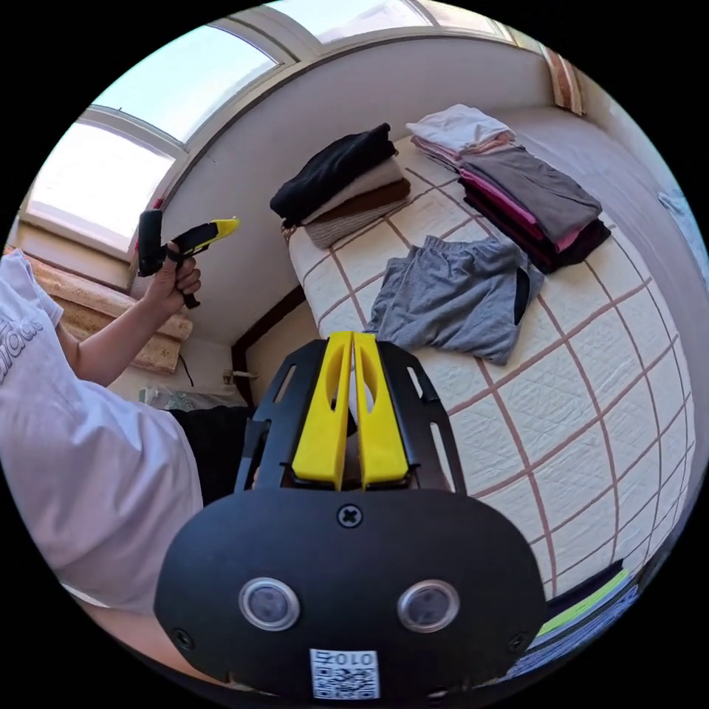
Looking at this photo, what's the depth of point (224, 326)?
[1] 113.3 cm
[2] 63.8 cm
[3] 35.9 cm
1
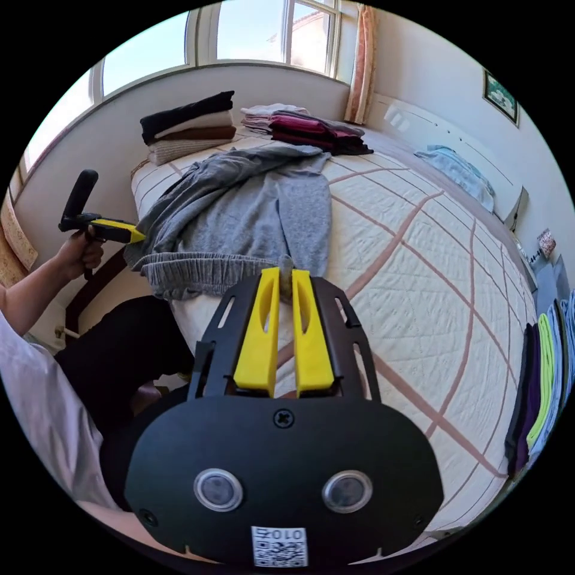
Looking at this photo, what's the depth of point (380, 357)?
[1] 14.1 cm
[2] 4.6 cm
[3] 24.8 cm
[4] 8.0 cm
1
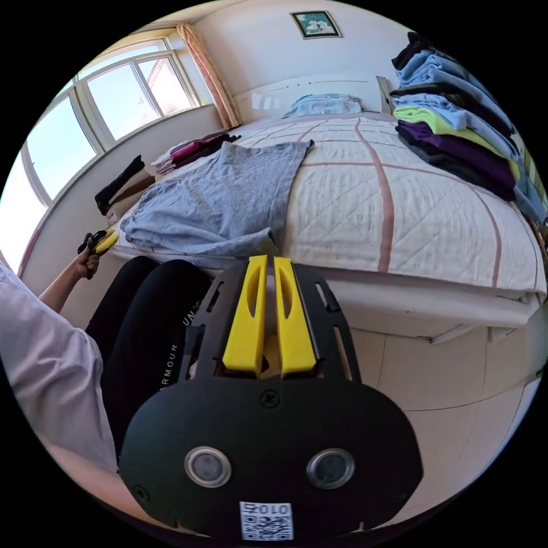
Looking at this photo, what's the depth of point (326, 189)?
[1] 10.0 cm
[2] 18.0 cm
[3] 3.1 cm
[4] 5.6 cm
2
